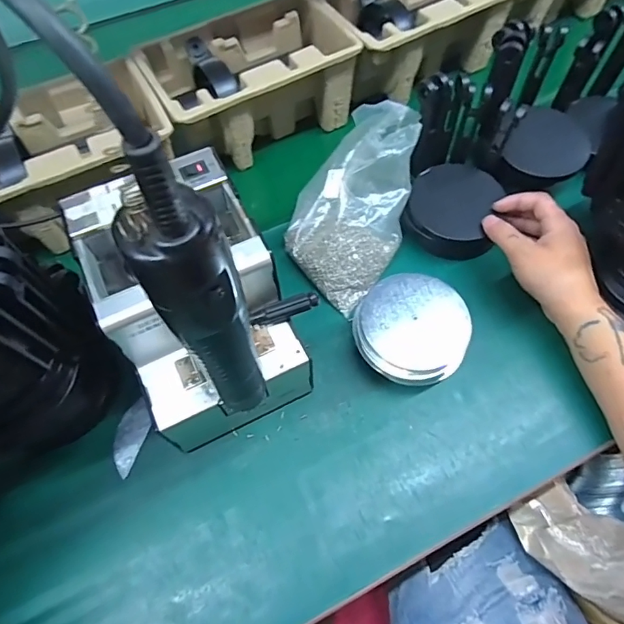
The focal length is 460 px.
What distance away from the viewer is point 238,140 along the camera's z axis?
0.528 m

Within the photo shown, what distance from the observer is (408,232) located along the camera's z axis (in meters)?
0.493

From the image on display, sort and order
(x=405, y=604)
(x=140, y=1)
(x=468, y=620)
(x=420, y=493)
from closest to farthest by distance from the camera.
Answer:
(x=420, y=493) → (x=468, y=620) → (x=405, y=604) → (x=140, y=1)

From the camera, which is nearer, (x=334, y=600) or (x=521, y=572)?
(x=334, y=600)

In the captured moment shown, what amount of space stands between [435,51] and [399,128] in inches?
9.62

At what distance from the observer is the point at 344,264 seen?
0.465 metres

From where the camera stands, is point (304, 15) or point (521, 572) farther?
point (304, 15)

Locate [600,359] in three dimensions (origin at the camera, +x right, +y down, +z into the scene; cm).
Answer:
(24.2, 4.0, 38.9)

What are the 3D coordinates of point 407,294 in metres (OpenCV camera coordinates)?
(0.087, -0.016, 0.422)

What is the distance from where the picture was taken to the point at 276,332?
36.8 centimetres

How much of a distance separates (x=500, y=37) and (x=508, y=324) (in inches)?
10.86

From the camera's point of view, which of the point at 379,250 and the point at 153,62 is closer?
the point at 379,250

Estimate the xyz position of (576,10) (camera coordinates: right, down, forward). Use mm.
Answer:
(404, -461, 709)

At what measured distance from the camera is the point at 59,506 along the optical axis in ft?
1.246

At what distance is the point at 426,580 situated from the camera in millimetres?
510

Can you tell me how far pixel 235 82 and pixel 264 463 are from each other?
0.396m

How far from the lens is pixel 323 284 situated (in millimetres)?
467

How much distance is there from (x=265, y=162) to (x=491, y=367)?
1.196 feet

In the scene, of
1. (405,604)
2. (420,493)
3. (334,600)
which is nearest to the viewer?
(334,600)

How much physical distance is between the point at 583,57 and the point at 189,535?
61.1 cm

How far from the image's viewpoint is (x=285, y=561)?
1.189 feet

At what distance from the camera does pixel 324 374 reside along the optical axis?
0.433 m

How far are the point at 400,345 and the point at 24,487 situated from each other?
335 millimetres
